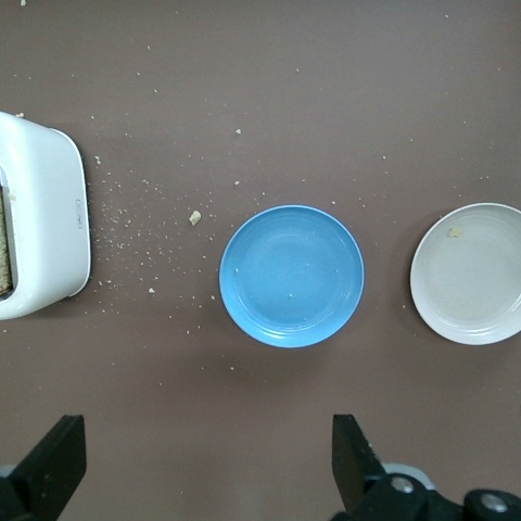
Image vertical correction to aim the jaws at the blue plate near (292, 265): Up.
jaw tips to the blue plate forward along the gripper's axis: 16.8 inches.
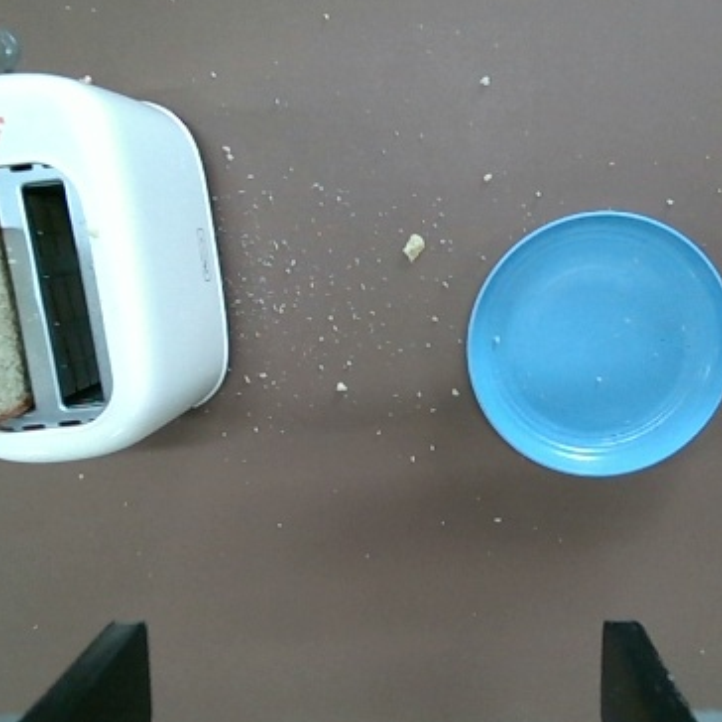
Image vertical correction to aim the jaws at the toaster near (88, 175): Up.
jaw tips to the blue plate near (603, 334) forward along the gripper's axis: 16.5 inches.
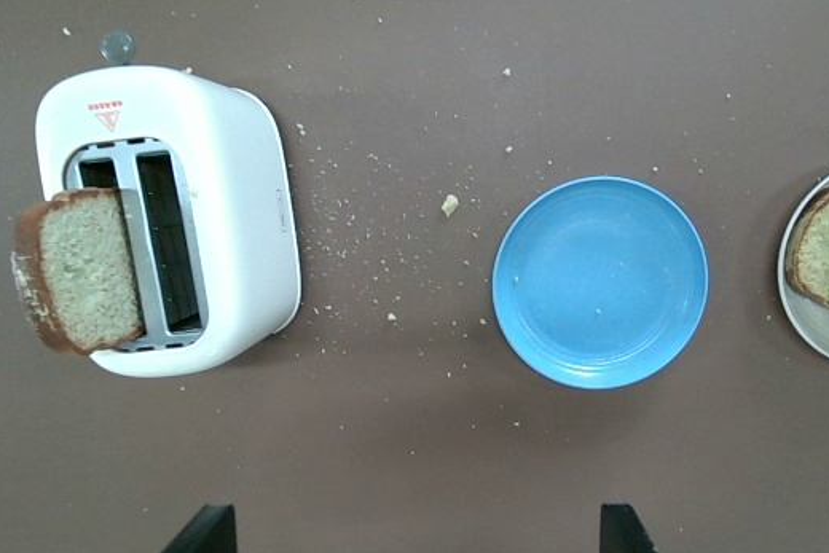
Image vertical correction to aim the jaws at the toaster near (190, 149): Up.
jaw tips to the blue plate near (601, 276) forward along the gripper's axis: 16.6 inches.
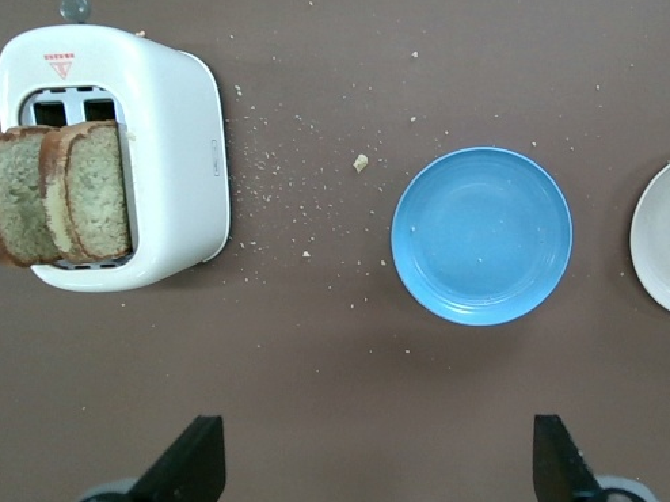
Image vertical correction to aim the jaws at the blue plate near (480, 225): Up.
jaw tips to the blue plate forward along the gripper's axis: 16.8 inches.
